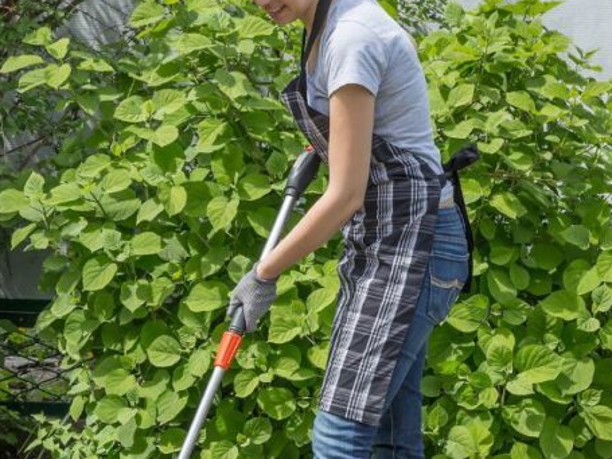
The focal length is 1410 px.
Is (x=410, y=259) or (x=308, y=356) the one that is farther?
(x=308, y=356)

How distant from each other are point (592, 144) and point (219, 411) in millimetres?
1460

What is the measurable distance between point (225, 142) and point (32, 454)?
1.91 meters

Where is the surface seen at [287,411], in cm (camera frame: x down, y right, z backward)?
(56, -6, -431)

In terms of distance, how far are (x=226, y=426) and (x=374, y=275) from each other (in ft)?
3.79

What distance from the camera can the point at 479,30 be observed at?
14.8 ft

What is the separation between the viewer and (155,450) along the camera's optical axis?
452 cm

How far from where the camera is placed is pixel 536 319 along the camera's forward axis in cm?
438

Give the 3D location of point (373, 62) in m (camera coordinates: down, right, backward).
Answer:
(-0.38, 0.15, -3.24)

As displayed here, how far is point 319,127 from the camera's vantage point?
3.50 metres

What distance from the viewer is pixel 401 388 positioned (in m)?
3.62

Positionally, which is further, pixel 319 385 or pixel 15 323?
pixel 15 323

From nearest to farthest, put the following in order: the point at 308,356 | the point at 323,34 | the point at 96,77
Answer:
the point at 323,34
the point at 308,356
the point at 96,77

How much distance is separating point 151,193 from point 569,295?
4.57 feet

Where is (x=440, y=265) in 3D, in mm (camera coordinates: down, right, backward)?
(91, 333, -3501)

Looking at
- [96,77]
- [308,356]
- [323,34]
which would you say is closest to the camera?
[323,34]

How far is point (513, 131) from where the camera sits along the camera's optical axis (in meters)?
4.35

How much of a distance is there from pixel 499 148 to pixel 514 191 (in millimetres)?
183

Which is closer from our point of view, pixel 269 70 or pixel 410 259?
pixel 410 259

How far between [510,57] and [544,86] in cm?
14

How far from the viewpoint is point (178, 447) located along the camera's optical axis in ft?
14.7

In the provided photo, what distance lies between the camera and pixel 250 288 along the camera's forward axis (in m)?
3.41

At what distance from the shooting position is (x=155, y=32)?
4725mm
